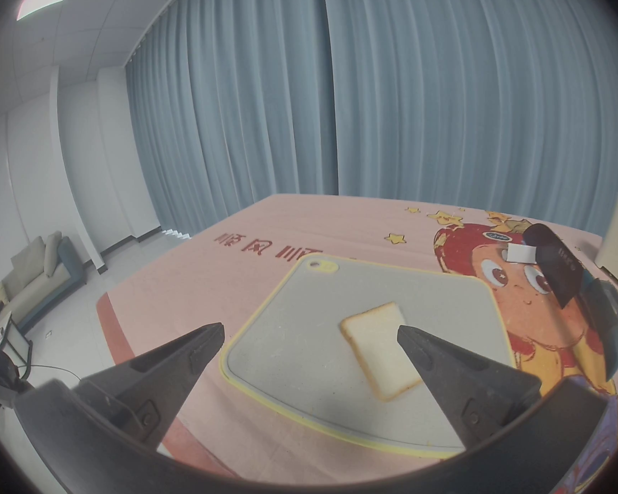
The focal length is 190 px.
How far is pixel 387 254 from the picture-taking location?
0.863 ft

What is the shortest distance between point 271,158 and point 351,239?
1044 millimetres

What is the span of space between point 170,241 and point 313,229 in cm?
277.9

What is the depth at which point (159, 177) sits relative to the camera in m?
1.934

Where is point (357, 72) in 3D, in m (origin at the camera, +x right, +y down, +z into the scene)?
(0.240, -0.855, 0.671)

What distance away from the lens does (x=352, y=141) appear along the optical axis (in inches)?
33.72

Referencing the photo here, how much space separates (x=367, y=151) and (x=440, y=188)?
419 mm

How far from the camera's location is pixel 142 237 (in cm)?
241.2

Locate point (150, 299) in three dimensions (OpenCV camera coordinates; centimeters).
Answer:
(-23.4, 8.0, 22.0)

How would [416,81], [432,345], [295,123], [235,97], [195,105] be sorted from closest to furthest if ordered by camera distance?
[432,345] < [416,81] < [295,123] < [235,97] < [195,105]

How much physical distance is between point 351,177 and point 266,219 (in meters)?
0.690

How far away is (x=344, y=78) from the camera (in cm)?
69.0

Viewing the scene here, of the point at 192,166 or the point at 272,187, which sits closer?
the point at 272,187

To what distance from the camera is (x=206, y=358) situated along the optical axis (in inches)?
3.08

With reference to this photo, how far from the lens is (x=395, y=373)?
12.1cm

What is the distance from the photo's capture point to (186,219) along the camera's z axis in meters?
2.057

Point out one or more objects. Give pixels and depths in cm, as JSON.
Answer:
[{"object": "board", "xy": [290, 333], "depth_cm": 16.9}]

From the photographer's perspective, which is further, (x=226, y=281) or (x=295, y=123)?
(x=295, y=123)
